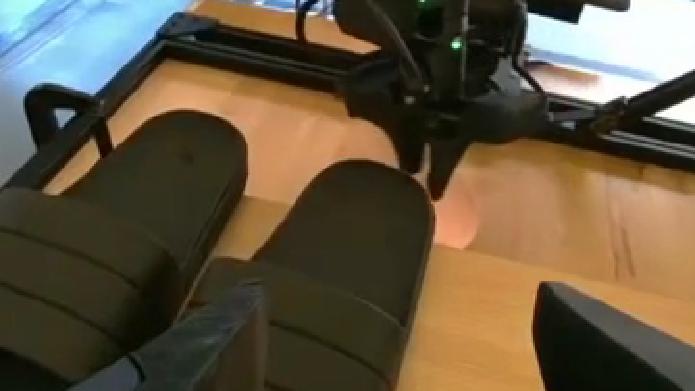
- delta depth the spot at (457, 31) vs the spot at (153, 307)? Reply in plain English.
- The spot at (457, 31) sits 19.2cm further back.
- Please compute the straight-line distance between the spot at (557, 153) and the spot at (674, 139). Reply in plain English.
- Close to 14.5cm.
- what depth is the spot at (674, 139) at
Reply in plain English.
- Maybe 73.5cm.
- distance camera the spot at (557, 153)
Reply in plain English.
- 71.8cm from the camera.
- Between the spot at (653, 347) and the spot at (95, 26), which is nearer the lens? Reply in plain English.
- Should be the spot at (653, 347).
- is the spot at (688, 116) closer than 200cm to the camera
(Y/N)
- Y
